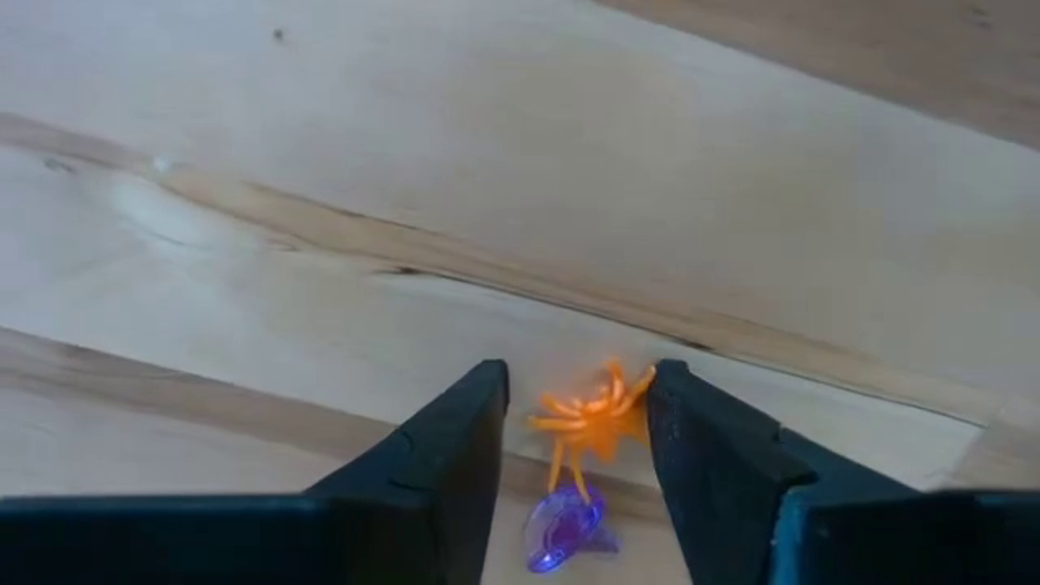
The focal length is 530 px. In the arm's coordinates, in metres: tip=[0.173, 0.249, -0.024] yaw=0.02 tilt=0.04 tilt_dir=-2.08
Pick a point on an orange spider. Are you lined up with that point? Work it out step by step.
Orange spider: at (593, 413)
Spot straight below the gripper: (579, 383)
Error right in the image ≈ 0.003 m
Error up in the image ≈ -0.006 m
Image right, in the arm's axes = (cos(yaw), sin(yaw)) = (cos(0.02), sin(0.02)) = (1.000, 0.020)
Image up, in the arm's axes = (-sin(yaw), cos(yaw)) = (-0.020, 1.000)
Move = error right × image right + error up × image up = 0.003 × (1.000, 0.020) + (-0.006) × (-0.020, 1.000) = (0.003, -0.006) m
Target = tip + move = (0.173, 0.249) + (0.003, -0.006) = (0.176, 0.243) m
Length of the move = √(0.003² + (-0.006)²) = 0.007 m
Lined up (within 0.02 m)? 0.007 < 0.02, so yes
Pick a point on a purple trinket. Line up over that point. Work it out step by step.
Purple trinket: at (566, 528)
Spot straight below the gripper: (579, 383)
Error right in the image ≈ -0.003 m
Error up in the image ≈ -0.038 m
Image right, in the arm's axes = (cos(yaw), sin(yaw)) = (cos(0.02), sin(0.02)) = (1.000, 0.020)
Image up, in the arm's axes = (-sin(yaw), cos(yaw)) = (-0.020, 1.000)
Move = error right × image right + error up × image up = -0.003 × (1.000, 0.020) + (-0.038) × (-0.020, 1.000) = (-0.002, -0.038) m
Target = tip + move = (0.173, 0.249) + (-0.002, -0.038) = (0.171, 0.211) m
Length of the move = √((-0.002)² + (-0.038)²) = 0.038 m
Already lined up (within 0.02 m)? 0.038 ≥ 0.02, so no
